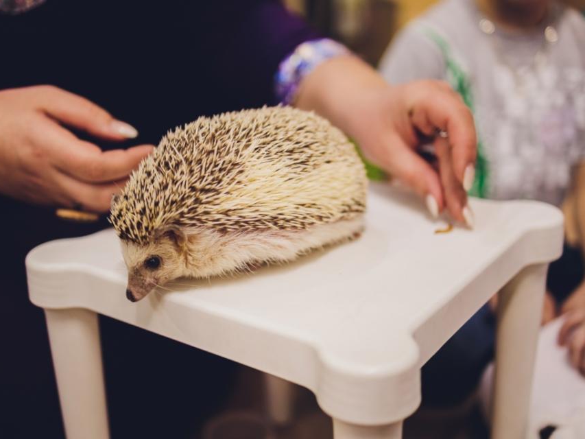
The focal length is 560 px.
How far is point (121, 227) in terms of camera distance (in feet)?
1.51

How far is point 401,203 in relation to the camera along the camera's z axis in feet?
2.20

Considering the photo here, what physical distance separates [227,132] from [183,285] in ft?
0.46

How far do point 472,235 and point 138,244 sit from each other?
33 cm

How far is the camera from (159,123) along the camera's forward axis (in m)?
0.66

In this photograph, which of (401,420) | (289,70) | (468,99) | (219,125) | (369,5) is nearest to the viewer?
(401,420)

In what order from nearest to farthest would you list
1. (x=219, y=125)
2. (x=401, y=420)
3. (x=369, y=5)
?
(x=401, y=420), (x=219, y=125), (x=369, y=5)

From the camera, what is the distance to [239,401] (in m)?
1.13

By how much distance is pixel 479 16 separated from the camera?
109 centimetres

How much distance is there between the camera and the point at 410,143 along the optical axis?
688mm

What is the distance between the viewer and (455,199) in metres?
0.61

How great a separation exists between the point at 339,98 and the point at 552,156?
538 millimetres

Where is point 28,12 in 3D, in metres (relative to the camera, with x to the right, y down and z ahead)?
(-0.28, -0.22, 0.59)

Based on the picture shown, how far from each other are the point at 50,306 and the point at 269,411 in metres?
0.64

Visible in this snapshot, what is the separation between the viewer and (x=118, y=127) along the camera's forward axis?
531 millimetres

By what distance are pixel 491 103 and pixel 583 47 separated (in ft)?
0.65

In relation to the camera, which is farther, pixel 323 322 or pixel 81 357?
pixel 81 357

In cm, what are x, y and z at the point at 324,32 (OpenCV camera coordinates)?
(9, -52, 155)

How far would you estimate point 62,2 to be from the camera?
2.03 ft

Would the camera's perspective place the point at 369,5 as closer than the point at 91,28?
No

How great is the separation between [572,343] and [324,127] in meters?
0.44

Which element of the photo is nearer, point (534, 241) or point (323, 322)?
point (323, 322)

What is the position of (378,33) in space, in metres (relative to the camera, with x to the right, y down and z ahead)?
(0.24, -0.51, 1.52)
